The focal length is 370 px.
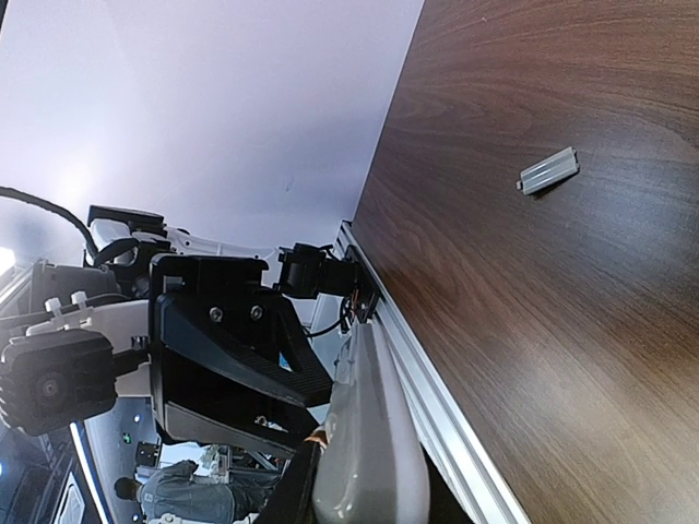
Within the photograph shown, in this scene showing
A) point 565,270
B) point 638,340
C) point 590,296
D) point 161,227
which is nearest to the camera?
point 638,340

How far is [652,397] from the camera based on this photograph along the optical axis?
0.507ft

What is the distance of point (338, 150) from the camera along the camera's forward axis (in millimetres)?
752

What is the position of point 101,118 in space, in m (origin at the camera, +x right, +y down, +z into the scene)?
(-0.535, -0.298, 0.615)

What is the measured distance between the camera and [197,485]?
2176 millimetres

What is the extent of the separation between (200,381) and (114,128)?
72.6cm

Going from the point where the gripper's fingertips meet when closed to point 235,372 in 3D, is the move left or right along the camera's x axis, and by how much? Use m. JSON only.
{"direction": "left", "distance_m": 0.045}

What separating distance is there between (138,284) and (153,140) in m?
0.568

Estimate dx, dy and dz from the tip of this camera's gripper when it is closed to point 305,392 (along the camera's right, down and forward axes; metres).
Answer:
(-0.018, -0.011, 0.024)

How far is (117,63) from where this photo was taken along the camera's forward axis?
575mm

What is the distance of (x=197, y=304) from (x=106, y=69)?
0.740 m

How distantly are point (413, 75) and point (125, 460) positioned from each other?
18.933 feet

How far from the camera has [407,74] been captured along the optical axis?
2.039ft

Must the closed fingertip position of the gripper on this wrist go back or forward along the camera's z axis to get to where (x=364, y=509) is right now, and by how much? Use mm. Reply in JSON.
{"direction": "back", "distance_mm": 36}

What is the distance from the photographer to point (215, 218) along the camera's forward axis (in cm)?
77.2

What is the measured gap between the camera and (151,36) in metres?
0.571

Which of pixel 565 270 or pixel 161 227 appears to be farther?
pixel 161 227

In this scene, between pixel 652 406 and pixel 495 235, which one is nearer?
pixel 652 406

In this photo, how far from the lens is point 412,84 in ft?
1.965

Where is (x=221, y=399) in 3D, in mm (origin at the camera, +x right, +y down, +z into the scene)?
(-62, 65, 157)

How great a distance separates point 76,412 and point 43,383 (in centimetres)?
2.0

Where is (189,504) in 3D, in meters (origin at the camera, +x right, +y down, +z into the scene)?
(-1.128, 1.674, 1.973)

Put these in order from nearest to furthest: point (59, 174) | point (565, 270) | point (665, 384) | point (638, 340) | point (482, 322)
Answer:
point (665, 384), point (638, 340), point (565, 270), point (482, 322), point (59, 174)

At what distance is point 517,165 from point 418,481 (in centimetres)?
31.6

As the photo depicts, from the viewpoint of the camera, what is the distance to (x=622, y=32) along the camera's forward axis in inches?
7.81

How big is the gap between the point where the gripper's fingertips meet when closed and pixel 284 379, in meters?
0.042

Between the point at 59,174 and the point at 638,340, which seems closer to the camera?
the point at 638,340
